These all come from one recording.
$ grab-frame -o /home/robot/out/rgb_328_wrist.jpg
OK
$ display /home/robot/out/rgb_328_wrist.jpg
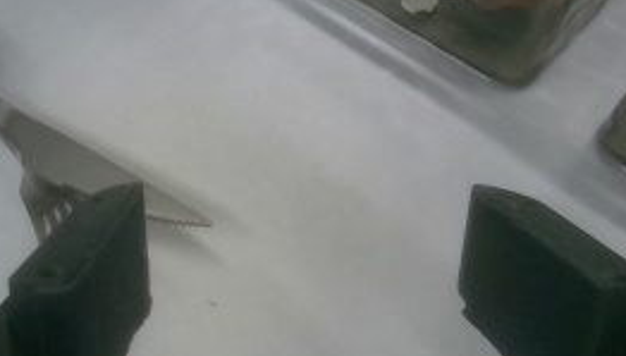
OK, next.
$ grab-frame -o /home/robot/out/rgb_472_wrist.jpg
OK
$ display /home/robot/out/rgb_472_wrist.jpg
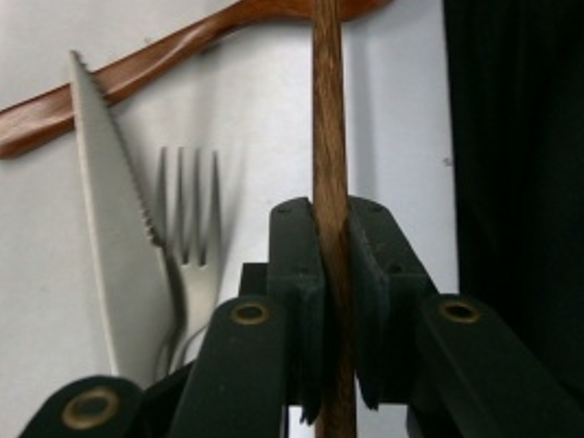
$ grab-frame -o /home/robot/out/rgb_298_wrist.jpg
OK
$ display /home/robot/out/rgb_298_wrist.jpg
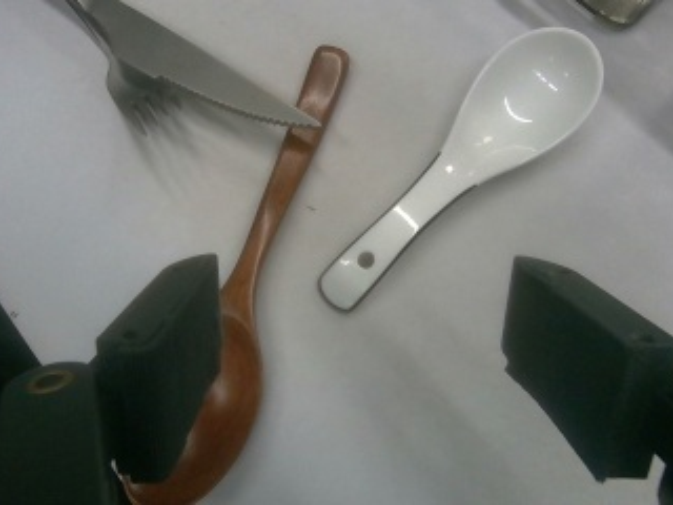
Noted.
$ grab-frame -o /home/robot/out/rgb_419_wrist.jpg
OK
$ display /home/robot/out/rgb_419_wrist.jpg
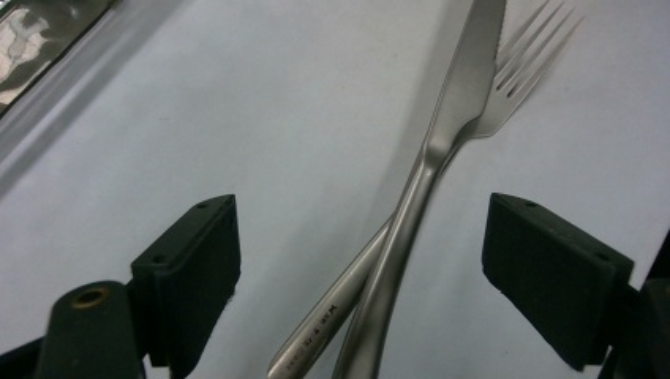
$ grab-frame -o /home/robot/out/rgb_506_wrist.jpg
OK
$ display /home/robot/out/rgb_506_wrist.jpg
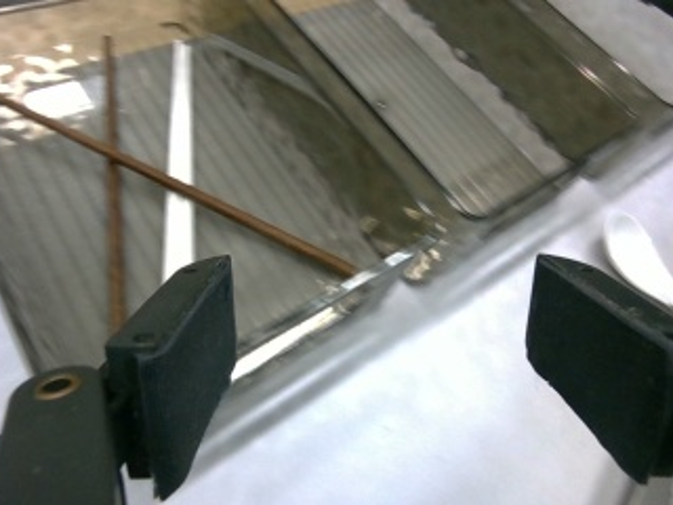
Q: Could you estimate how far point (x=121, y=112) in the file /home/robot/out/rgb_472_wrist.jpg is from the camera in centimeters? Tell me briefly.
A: Somewhere near 17.2 centimeters.
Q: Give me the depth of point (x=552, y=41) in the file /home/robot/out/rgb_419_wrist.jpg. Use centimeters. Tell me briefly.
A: About 16.7 centimeters from the camera.
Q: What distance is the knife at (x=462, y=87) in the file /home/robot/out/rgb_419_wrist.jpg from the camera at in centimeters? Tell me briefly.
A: 14.5 centimeters or so.
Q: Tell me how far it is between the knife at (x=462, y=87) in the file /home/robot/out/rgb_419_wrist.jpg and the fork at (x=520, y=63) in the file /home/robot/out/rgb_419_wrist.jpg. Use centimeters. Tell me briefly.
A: It comes to 4.3 centimeters.
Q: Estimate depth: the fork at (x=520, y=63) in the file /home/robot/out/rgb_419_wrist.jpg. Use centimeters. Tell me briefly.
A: I'd estimate 16.4 centimeters.
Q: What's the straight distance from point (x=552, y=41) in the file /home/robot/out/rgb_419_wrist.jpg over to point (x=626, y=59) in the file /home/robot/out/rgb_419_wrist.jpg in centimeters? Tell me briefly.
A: About 3.7 centimeters apart.
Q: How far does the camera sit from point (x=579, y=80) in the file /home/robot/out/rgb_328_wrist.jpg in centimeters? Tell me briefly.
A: Point (x=579, y=80) in the file /home/robot/out/rgb_328_wrist.jpg sits about 22.7 centimeters away.
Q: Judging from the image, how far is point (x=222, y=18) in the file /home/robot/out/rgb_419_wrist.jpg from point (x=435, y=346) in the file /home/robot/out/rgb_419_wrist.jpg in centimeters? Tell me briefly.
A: 17.6 centimeters
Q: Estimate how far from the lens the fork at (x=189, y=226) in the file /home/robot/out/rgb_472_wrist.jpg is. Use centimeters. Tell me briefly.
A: Roughly 16.6 centimeters from the viewpoint.
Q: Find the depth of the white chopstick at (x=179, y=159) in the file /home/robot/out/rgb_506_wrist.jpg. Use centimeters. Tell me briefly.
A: 26.9 centimeters.
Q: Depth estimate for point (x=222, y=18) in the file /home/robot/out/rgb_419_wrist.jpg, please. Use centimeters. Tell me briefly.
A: That's 16.4 centimeters.
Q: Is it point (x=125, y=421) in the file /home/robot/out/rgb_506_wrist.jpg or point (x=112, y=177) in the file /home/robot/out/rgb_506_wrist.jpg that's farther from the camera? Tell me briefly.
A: Point (x=112, y=177) in the file /home/robot/out/rgb_506_wrist.jpg sits farther back.
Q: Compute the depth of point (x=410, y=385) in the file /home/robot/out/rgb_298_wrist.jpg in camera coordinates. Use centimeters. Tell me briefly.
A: 16.5 centimeters.
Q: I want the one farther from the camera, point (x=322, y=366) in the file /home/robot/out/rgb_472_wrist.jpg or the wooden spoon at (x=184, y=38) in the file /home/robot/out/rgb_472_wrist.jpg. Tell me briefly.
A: Farther: the wooden spoon at (x=184, y=38) in the file /home/robot/out/rgb_472_wrist.jpg
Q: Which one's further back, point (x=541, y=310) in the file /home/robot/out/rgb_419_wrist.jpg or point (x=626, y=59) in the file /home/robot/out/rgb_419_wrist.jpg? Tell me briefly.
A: Point (x=626, y=59) in the file /home/robot/out/rgb_419_wrist.jpg is the more distant one.
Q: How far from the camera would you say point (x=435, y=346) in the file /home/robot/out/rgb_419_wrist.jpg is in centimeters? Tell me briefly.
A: Close to 13.6 centimeters.
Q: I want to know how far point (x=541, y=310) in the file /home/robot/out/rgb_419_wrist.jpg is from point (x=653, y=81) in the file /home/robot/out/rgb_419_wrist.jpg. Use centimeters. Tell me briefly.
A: I'd say 15.8 centimeters.
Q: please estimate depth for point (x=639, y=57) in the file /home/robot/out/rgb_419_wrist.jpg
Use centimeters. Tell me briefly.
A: Roughly 16.7 centimeters from the viewpoint.
